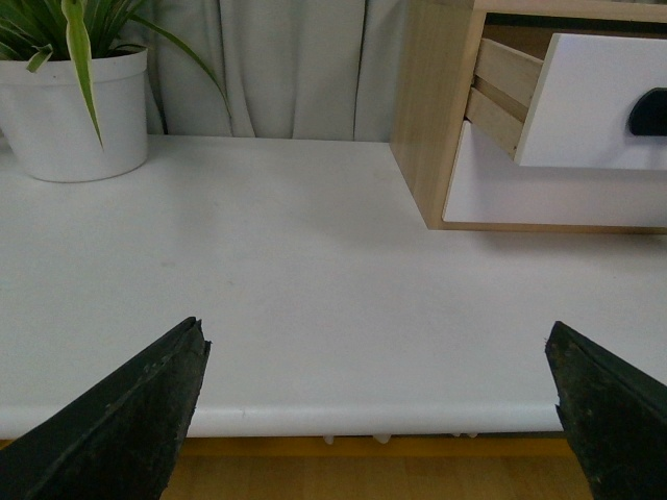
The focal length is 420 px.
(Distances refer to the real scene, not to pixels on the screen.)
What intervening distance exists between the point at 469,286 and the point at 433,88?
8.21 inches

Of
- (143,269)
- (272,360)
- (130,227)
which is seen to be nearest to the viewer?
(272,360)

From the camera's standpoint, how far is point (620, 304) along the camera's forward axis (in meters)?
0.348

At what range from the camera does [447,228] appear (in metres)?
0.432

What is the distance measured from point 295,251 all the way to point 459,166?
0.172 meters

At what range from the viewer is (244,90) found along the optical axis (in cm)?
60.2

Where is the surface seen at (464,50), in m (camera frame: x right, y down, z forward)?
(0.108, -0.169, 0.340)

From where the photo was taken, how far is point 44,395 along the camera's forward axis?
0.246 m

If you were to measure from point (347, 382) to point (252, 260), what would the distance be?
0.507 ft

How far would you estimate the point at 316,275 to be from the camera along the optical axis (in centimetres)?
36.0

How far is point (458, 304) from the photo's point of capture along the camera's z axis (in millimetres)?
337

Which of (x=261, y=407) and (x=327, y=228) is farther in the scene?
(x=327, y=228)

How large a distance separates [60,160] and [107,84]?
0.101m

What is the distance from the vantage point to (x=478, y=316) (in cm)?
32.7

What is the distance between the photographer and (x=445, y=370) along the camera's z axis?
0.915 ft

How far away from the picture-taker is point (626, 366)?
8.0 cm

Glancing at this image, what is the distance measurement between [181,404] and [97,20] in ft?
1.622

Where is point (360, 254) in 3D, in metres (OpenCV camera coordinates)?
(0.025, -0.001, 0.390)

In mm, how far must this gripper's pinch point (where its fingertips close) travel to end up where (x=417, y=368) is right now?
192

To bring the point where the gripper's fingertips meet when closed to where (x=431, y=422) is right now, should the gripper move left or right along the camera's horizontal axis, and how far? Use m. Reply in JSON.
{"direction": "right", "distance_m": 0.050}

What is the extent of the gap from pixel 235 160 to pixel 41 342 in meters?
0.346

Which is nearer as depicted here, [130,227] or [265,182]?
[130,227]

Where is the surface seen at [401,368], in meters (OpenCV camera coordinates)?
(0.046, 0.076, 0.279)

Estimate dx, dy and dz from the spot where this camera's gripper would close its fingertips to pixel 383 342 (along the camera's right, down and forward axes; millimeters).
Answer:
(25, 43, 195)

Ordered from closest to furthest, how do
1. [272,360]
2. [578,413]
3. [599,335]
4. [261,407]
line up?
[578,413], [261,407], [272,360], [599,335]

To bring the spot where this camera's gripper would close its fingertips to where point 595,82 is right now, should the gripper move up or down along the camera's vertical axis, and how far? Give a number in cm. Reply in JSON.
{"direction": "up", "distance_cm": 12.4}

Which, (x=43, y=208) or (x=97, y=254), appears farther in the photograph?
(x=43, y=208)
